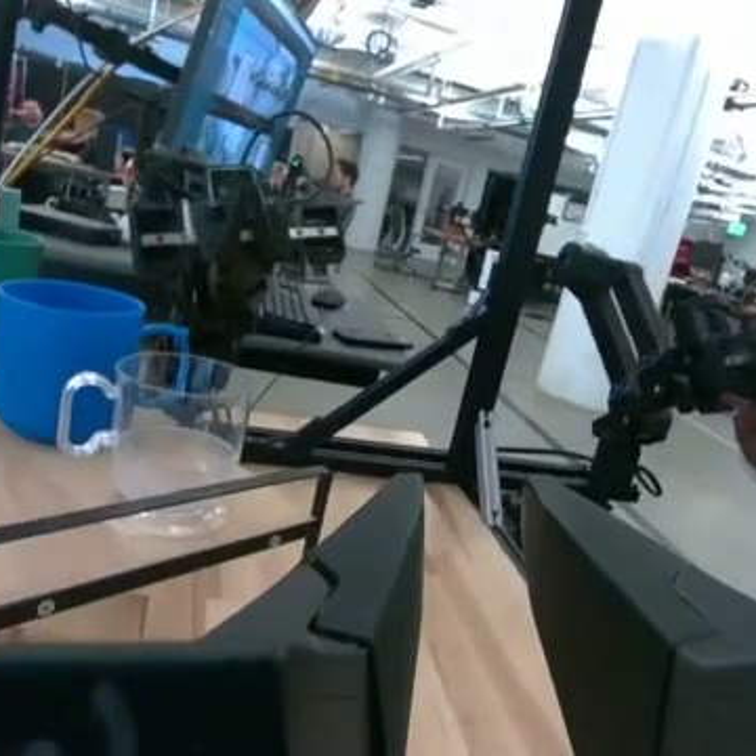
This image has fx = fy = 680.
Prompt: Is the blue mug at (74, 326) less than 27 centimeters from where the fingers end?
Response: nope

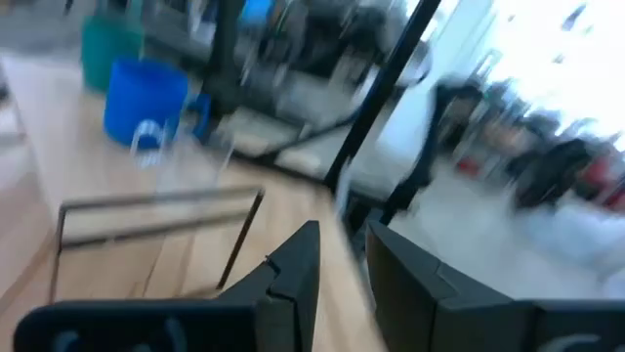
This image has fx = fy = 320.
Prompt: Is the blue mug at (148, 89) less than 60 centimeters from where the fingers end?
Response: yep

